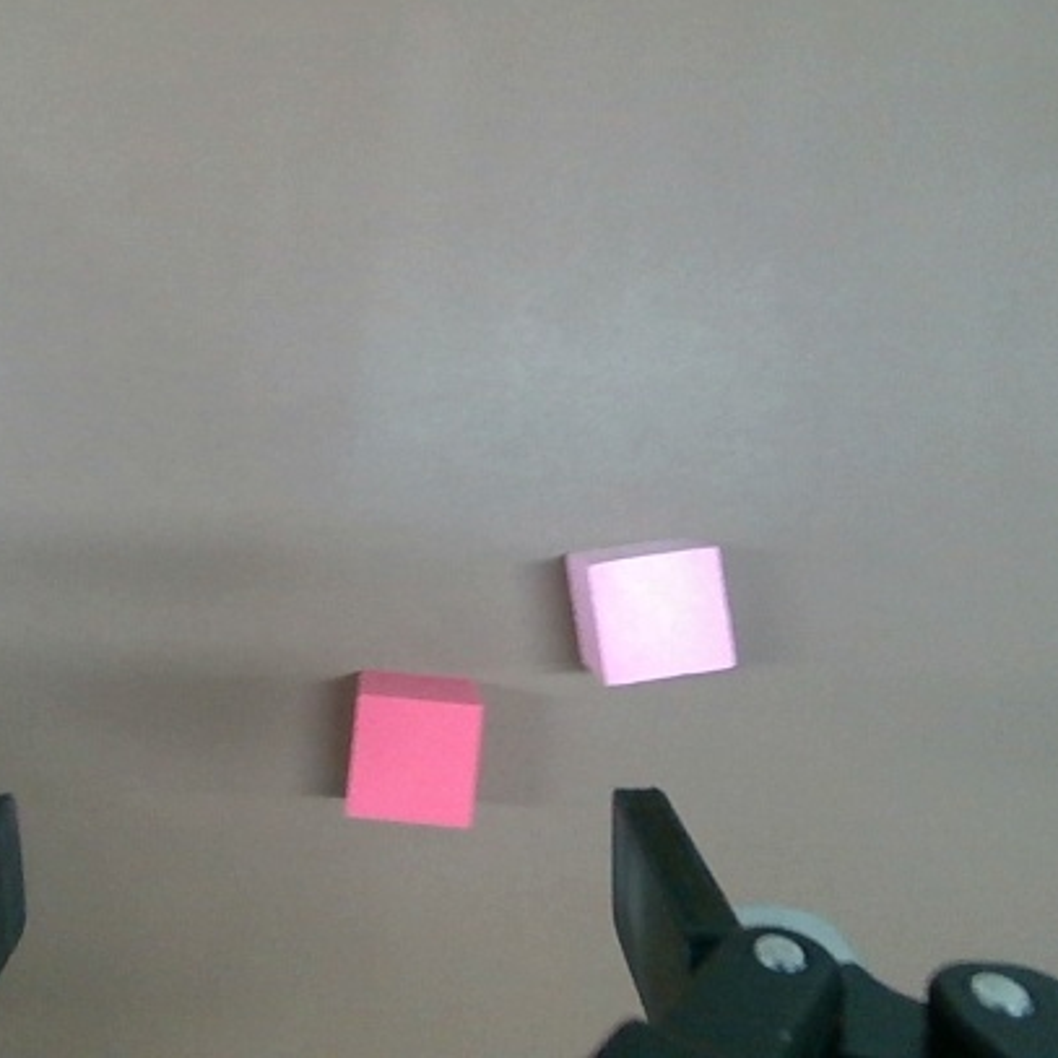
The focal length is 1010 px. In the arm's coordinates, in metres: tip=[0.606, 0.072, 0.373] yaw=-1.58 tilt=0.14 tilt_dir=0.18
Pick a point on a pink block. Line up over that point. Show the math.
Pink block: pixel (653, 612)
Where the gripper would land: (379, 568)
Gap right in the picture: about 0.132 m
Gap up in the picture: about -0.017 m
Picture right, in the arm's axes = (cos(yaw), sin(yaw)) = (cos(-1.58), sin(-1.58)) = (-0.009, -1.000)
Picture up, in the arm's axes = (-sin(yaw), cos(yaw)) = (1.000, -0.009)
Move = gap right * picture right + gap up * picture up = 0.132 * (-0.009, -1.000) + (-0.017) * (1.000, -0.009) = (-0.018, -0.132) m
Goal = tip + move = (0.606, 0.072) + (-0.018, -0.132) = (0.588, -0.060) m
Length of the move = sqrt((-0.018)^2 + (-0.132)^2) = 0.133 m
Lined up before moving (within 0.02 m)? 0.133 >= 0.02, so no
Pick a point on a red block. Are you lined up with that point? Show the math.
Red block: pixel (412, 749)
Where the gripper would land: (379, 568)
Gap right in the picture: about 0.016 m
Gap up in the picture: about -0.080 m
Picture right, in the arm's axes = (cos(yaw), sin(yaw)) = (cos(-1.58), sin(-1.58)) = (-0.009, -1.000)
Picture up, in the arm's axes = (-sin(yaw), cos(yaw)) = (1.000, -0.009)
Move = gap right * picture right + gap up * picture up = 0.016 * (-0.009, -1.000) + (-0.080) * (1.000, -0.009) = (-0.080, -0.015) m
Goal = tip + move = (0.606, 0.072) + (-0.080, -0.015) = (0.526, 0.057) m
Length of the move = sqrt((-0.080)^2 + (-0.015)^2) = 0.081 m
Lined up (within 0.02 m)? 0.081 >= 0.02, so no
